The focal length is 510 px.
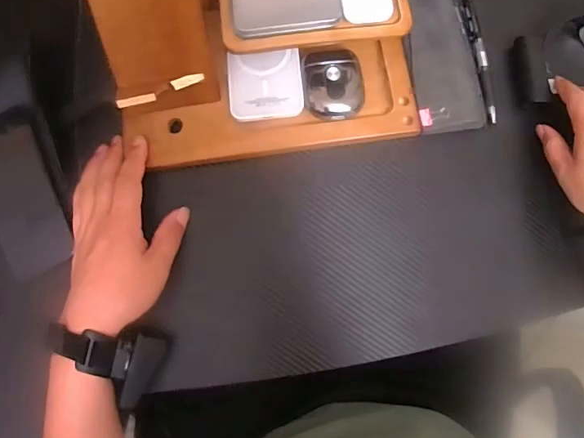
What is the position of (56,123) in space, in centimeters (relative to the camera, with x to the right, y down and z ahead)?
(-23.5, -9.1, 45.6)

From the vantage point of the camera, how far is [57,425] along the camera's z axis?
35.6 centimetres

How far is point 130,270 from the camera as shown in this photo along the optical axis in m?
0.39

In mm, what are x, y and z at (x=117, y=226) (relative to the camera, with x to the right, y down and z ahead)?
(-143, 7, 397)

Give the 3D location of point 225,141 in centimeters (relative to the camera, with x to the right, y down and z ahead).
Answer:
(-6.0, -6.9, 44.6)

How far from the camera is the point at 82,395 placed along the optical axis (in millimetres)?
357

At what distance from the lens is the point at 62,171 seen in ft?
1.46

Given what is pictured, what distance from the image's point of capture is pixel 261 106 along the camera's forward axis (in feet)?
1.44

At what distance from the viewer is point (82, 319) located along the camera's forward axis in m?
0.37

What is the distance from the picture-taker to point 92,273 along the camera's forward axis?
379 millimetres

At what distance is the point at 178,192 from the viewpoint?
474mm

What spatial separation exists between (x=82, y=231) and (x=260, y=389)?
28.8 centimetres

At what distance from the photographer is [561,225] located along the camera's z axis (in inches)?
17.69
